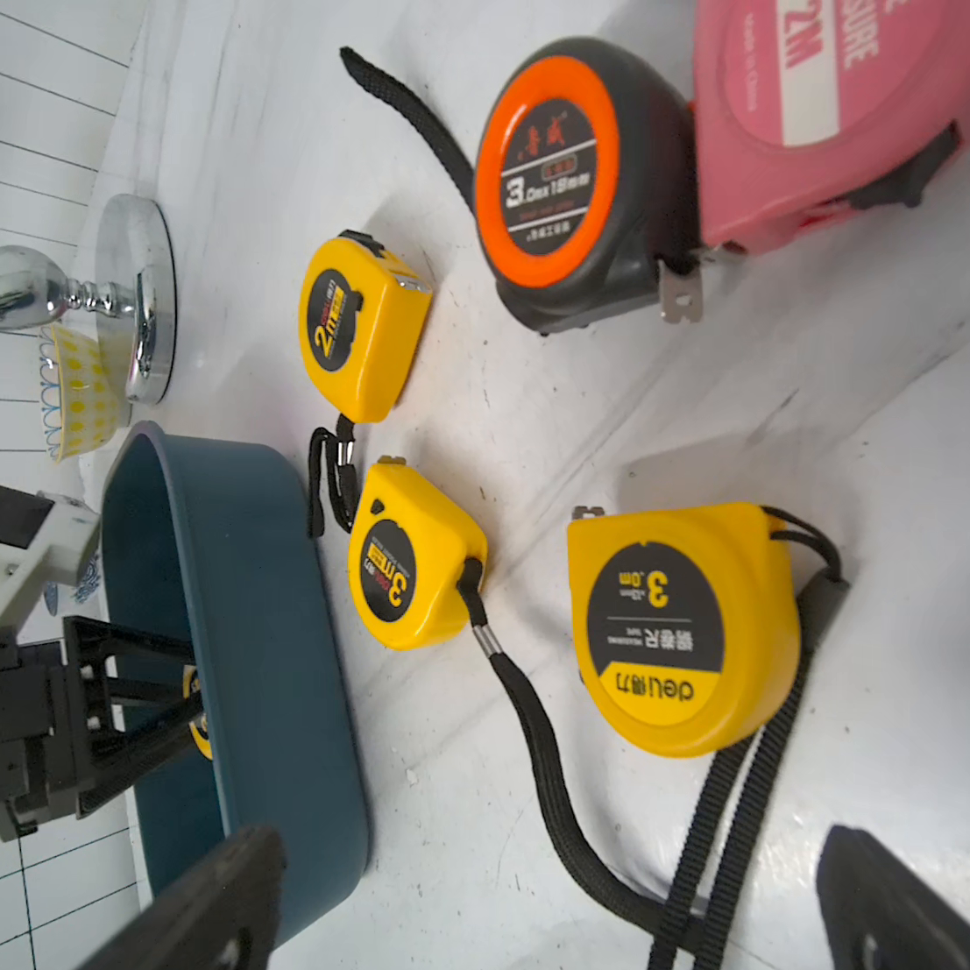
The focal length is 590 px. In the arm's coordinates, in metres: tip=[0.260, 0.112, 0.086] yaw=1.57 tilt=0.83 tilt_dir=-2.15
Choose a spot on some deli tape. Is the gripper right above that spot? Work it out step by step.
Deli tape: at (679, 626)
Spot straight below the gripper: (700, 764)
Gap right in the picture ≈ -0.005 m
Gap up in the picture ≈ 0.028 m
Picture right, in the arm's axes = (cos(yaw), sin(yaw)) = (cos(1.57), sin(1.57)) = (0.001, 1.000)
Picture up, in the arm's axes = (-sin(yaw), cos(yaw)) = (-1.000, 0.001)
Move = gap right × picture right + gap up × picture up = -0.005 × (0.001, 1.000) + 0.028 × (-1.000, 0.001) = (-0.028, -0.005) m
New position = tip + move = (0.260, 0.112) + (-0.028, -0.005) = (0.232, 0.107) m
Distance to move = √((-0.028)² + (-0.005)²) = 0.028 m
Lined up (within 0.02 m)? 0.028 ≥ 0.02, so no
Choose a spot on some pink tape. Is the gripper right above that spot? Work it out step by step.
Pink tape: at (852, 118)
Spot straight below the gripper: (700, 764)
Gap right in the picture ≈ 0.028 m
Gap up in the picture ≈ 0.119 m
Picture right, in the arm's axes = (cos(yaw), sin(yaw)) = (cos(1.57), sin(1.57)) = (0.001, 1.000)
Picture up, in the arm's axes = (-sin(yaw), cos(yaw)) = (-1.000, 0.001)
Move = gap right × picture right + gap up × picture up = 0.028 × (0.001, 1.000) + 0.119 × (-1.000, 0.001) = (-0.119, 0.028) m
New position = tip + move = (0.260, 0.112) + (-0.119, 0.028) = (0.141, 0.140) m
Distance to move = √((-0.119)² + 0.028²) = 0.122 m
Lined up (within 0.02 m)? 0.122 ≥ 0.02, so no
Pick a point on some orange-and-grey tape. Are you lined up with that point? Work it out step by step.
Orange-and-grey tape: at (556, 181)
Spot straight below the gripper: (700, 764)
Gap right in the picture ≈ -0.031 m
Gap up in the picture ≈ 0.122 m
Picture right, in the arm's axes = (cos(yaw), sin(yaw)) = (cos(1.57), sin(1.57)) = (0.001, 1.000)
Picture up, in the arm's axes = (-sin(yaw), cos(yaw)) = (-1.000, 0.001)
Move = gap right × picture right + gap up × picture up = -0.031 × (0.001, 1.000) + 0.122 × (-1.000, 0.001) = (-0.122, -0.031) m
New position = tip + move = (0.260, 0.112) + (-0.122, -0.031) = (0.138, 0.081) m
Distance to move = √((-0.122)² + (-0.031)²) = 0.126 m
Lined up (within 0.02 m)? 0.126 ≥ 0.02, so no
